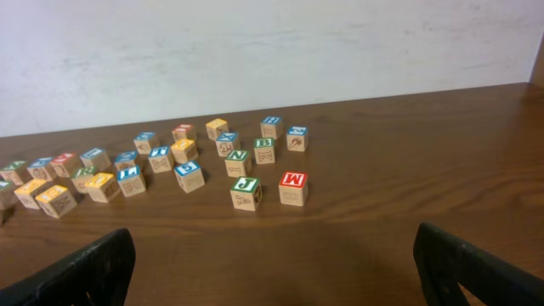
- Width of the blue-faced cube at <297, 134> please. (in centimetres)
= 3.4
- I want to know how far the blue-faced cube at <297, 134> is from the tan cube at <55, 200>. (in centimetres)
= 35.2
